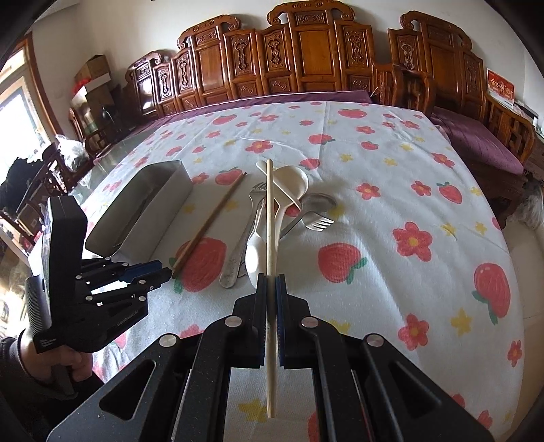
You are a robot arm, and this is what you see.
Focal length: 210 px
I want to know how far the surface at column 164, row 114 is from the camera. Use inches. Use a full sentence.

In camera coordinates, the surface at column 164, row 114 has a depth of 54in.

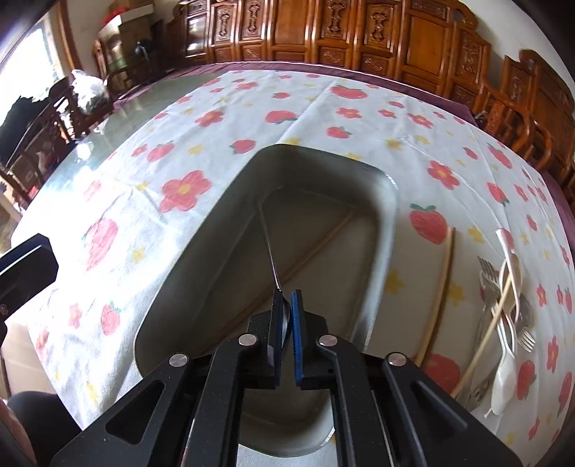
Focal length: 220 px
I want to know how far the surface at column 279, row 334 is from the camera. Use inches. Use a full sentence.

In camera coordinates, the surface at column 279, row 334 has a depth of 3in.

